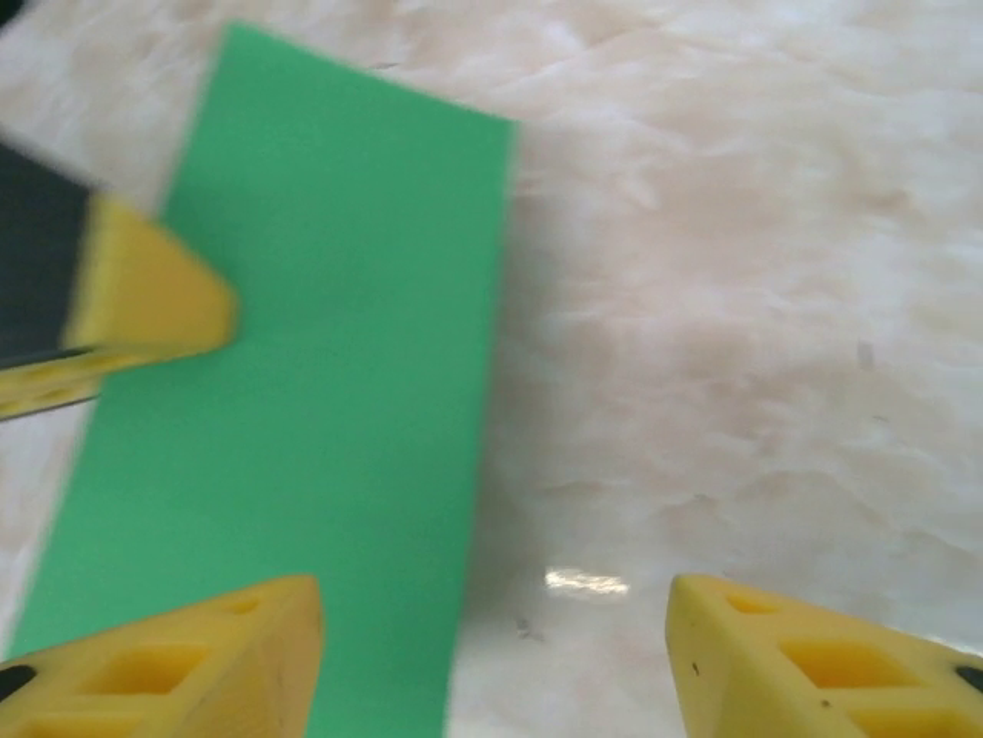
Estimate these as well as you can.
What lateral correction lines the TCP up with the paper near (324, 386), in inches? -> left by 1.7
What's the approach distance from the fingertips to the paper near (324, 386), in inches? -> 2.8
